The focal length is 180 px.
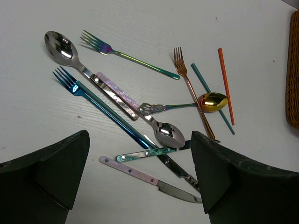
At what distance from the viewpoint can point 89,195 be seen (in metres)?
0.307

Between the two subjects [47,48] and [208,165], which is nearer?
[208,165]

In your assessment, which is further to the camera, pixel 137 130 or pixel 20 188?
pixel 137 130

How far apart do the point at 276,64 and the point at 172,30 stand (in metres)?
0.323

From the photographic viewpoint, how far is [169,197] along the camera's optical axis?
0.351 m

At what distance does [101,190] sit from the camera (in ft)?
1.030

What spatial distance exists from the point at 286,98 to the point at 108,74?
1.563ft

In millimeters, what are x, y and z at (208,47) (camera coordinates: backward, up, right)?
(-435, 159, 149)

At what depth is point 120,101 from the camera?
34.0cm

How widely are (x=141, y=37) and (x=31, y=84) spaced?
22.7 centimetres

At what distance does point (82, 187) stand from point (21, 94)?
0.185 metres

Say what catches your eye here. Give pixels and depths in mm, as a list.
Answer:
- pink-handled knife (149,179): 338 mm
- iridescent fork (126,57): 364 mm
- copper fork (190,86): 398 mm
- red chopstick (226,84): 434 mm
- gold spoon (212,101): 385 mm
- silver spoon (61,44): 302 mm

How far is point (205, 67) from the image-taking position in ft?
1.388

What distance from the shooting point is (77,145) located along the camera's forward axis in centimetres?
12.5

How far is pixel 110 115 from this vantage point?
1.098 ft

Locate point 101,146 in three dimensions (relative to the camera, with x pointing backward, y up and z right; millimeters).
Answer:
(-325, -58, -78)

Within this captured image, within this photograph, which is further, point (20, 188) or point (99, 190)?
point (99, 190)

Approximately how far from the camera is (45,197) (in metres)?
0.086
